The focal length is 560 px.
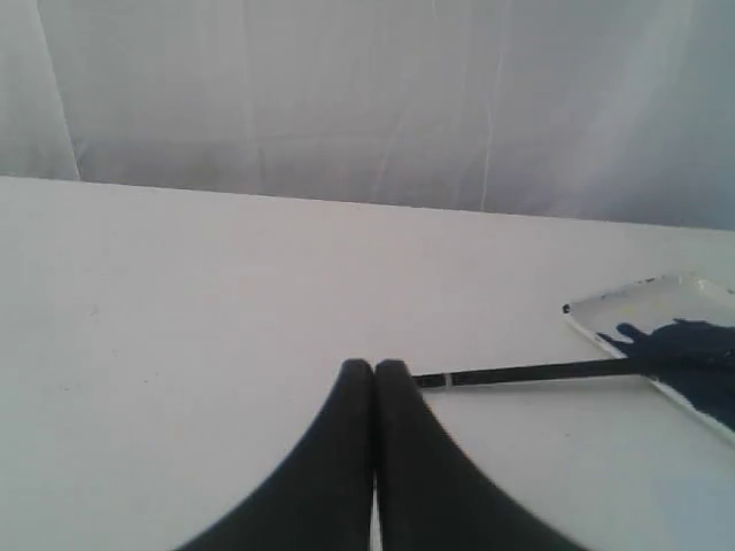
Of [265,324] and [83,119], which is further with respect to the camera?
[83,119]

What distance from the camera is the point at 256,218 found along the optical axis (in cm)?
68.9

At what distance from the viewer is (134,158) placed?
80.2 centimetres

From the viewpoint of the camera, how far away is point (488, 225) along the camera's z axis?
705mm

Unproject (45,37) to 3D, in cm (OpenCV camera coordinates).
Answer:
(-40.4, -26.8, 71.9)

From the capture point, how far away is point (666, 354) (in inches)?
18.69

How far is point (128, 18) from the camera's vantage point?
27.71 inches

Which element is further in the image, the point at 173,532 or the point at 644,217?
the point at 644,217

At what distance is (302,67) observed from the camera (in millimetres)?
723

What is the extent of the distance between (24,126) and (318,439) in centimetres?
86.1

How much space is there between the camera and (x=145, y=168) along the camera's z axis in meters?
0.81

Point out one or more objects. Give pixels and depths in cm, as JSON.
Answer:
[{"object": "tray", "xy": [596, 316], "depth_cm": 52.3}, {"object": "brush", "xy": [527, 372], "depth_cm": 42.8}]

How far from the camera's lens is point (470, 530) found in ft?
0.21

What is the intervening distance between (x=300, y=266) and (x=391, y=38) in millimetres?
317

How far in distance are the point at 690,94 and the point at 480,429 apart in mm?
550

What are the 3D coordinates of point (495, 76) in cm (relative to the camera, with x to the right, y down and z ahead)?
(16.3, -21.8, 71.2)

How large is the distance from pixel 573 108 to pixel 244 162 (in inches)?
17.54

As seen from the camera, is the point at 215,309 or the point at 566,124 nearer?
the point at 215,309
